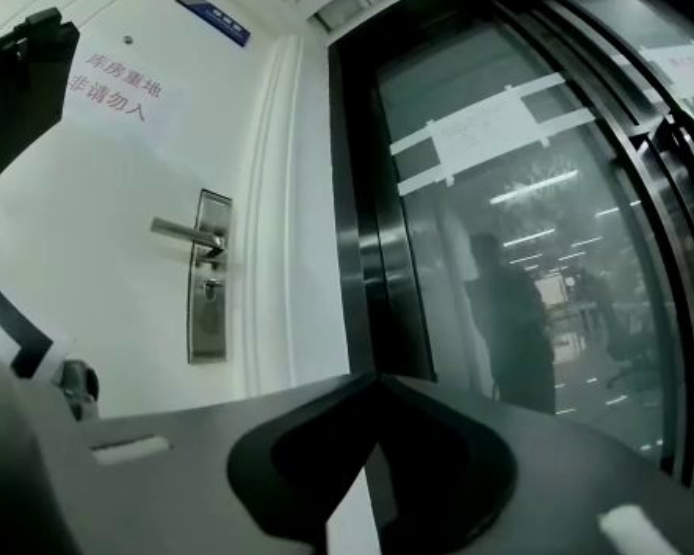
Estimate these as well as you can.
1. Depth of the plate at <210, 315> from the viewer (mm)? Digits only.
409
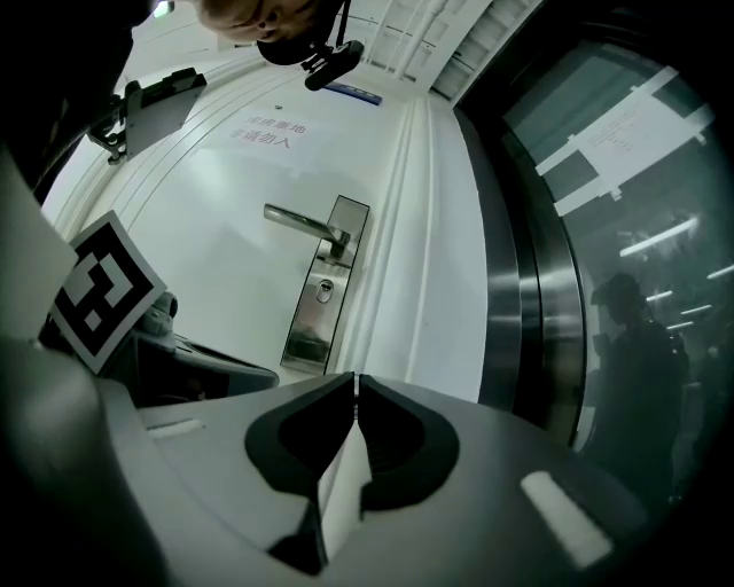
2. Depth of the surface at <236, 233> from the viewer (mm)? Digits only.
251
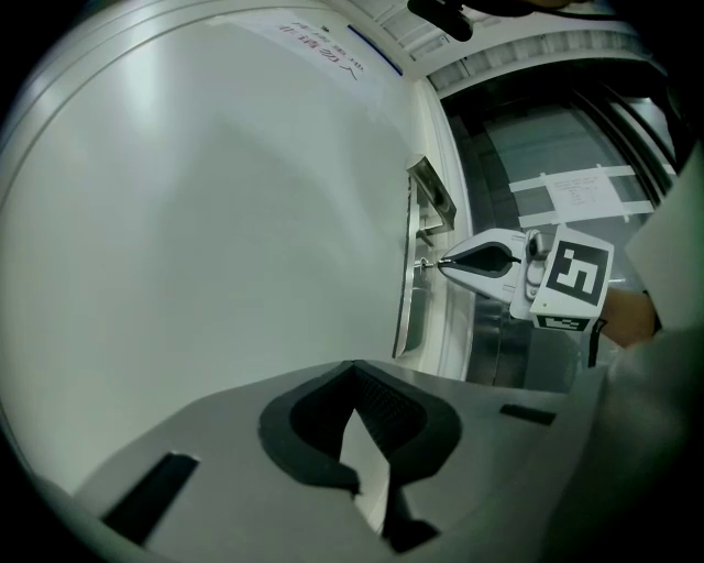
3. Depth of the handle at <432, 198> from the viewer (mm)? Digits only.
179
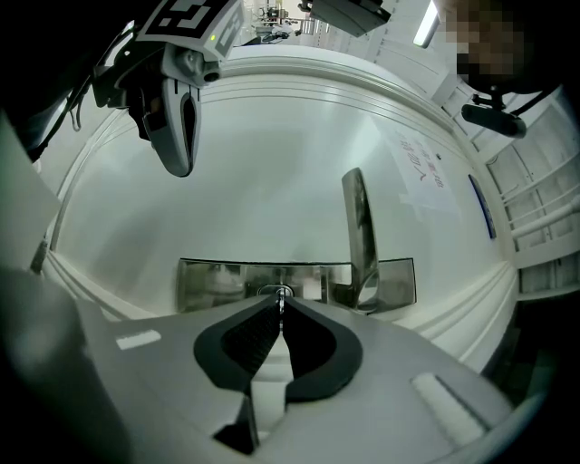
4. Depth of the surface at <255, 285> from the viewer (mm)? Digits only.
140
